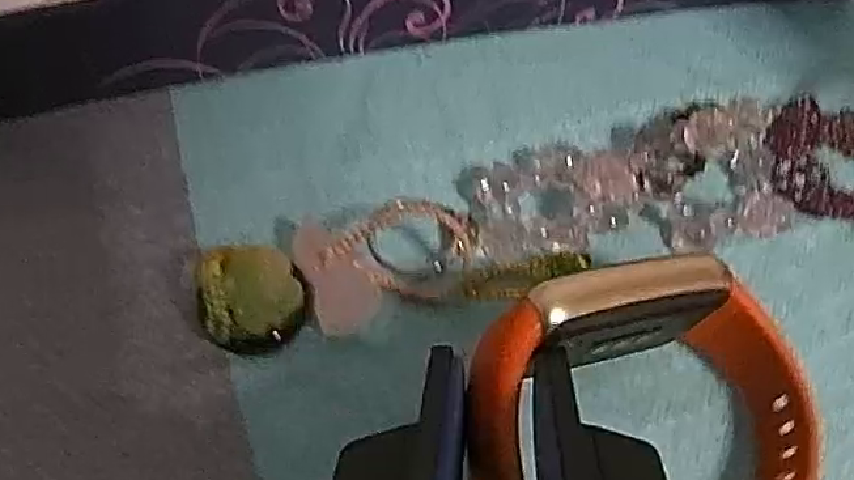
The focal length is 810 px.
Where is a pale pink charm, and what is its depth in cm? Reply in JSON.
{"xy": [343, 292], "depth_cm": 15.0}
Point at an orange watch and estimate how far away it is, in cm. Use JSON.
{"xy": [619, 309], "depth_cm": 12.5}
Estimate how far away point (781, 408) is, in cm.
14.3
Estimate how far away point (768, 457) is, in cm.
14.1
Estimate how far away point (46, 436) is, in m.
0.125
